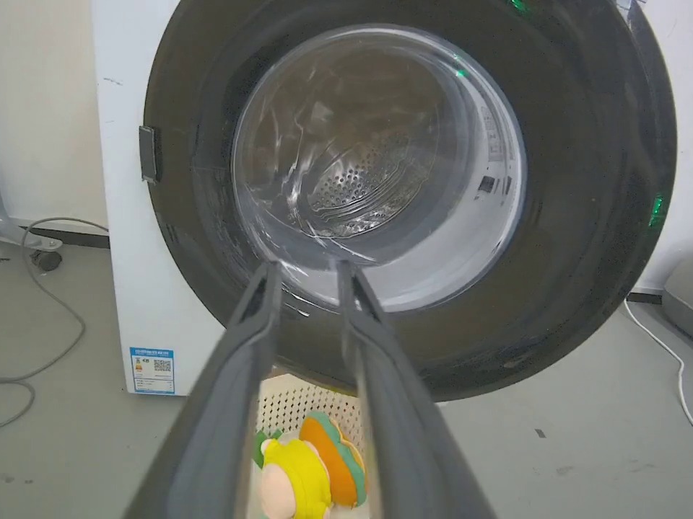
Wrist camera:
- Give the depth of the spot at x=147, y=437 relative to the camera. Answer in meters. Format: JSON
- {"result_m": 0.576}
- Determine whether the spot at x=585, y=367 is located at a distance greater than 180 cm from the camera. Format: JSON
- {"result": false}
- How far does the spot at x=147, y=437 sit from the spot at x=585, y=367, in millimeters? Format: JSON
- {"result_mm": 1086}
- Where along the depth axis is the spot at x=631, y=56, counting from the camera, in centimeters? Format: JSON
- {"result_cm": 25.6}
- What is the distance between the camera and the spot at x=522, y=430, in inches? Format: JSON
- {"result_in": 30.7}
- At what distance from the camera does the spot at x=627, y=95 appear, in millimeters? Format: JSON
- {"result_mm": 265}
